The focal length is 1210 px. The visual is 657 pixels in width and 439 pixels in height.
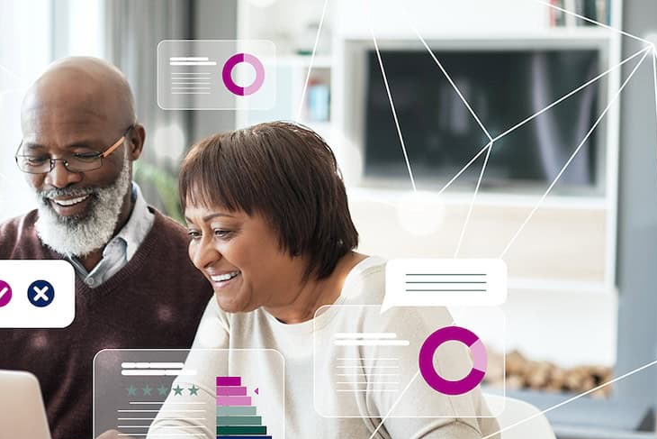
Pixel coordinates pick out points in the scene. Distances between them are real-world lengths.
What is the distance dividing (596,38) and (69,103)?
4194 mm

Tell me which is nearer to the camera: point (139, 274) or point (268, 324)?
point (268, 324)

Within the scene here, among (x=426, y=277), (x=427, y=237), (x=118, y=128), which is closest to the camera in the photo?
(x=426, y=277)

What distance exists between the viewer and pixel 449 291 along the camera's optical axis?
4.84 feet

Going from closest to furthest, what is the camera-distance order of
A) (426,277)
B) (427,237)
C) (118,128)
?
(426,277) → (118,128) → (427,237)

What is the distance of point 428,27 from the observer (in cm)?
569

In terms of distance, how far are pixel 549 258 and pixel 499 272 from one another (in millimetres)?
4205

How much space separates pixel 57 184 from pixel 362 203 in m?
3.77

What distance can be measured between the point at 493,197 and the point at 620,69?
0.81m

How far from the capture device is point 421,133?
5.85 meters

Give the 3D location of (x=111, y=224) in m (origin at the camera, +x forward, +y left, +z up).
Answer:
(1.98, 0.36, -0.01)

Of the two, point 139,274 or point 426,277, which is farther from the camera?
point 139,274

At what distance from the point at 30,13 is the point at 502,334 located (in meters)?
4.07

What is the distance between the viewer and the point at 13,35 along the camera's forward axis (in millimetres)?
5042

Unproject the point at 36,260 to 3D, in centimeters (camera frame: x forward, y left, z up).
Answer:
(199, 48, -7)

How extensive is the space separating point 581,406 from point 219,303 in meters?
2.29

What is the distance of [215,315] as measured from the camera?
1.68 m

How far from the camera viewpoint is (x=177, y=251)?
2019mm

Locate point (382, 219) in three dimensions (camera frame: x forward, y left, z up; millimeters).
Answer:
(5718, -255, 0)

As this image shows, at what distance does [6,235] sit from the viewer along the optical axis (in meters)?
2.10

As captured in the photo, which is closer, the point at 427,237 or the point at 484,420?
the point at 484,420

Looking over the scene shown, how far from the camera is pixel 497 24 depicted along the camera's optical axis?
5.60 metres

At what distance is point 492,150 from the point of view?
5.90 meters
